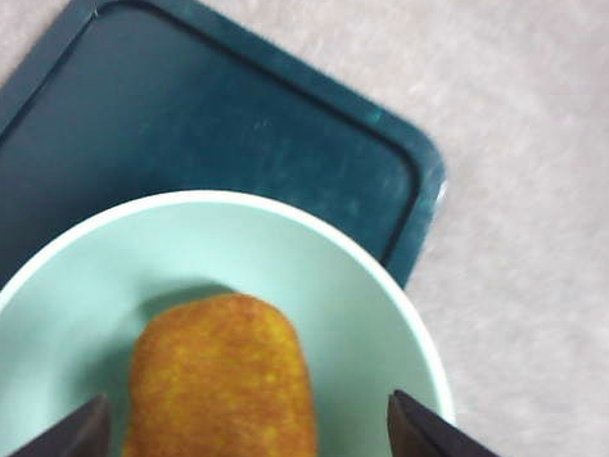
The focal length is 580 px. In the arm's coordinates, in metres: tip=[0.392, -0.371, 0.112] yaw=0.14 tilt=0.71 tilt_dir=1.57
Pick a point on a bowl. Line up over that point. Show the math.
Bowl: at (52, 343)
Spot straight below the gripper: (241, 424)
Gap right in the image ≈ -0.055 m
Gap up in the image ≈ 0.025 m
Image right, in the arm's axes = (cos(yaw), sin(yaw)) = (cos(0.14), sin(0.14)) = (0.990, 0.140)
Image up, in the arm's axes = (-sin(yaw), cos(yaw)) = (-0.140, 0.990)
Move = gap right * image right + gap up * image up = -0.055 * (0.990, 0.140) + 0.025 * (-0.140, 0.990) = (-0.058, 0.017) m
New position = tip + move = (0.392, -0.371) + (-0.058, 0.017) = (0.334, -0.354) m
Distance to move = sqrt((-0.058)^2 + 0.017^2) = 0.060 m
Lined up before moving (within 0.02 m)? 0.060 >= 0.02, so no
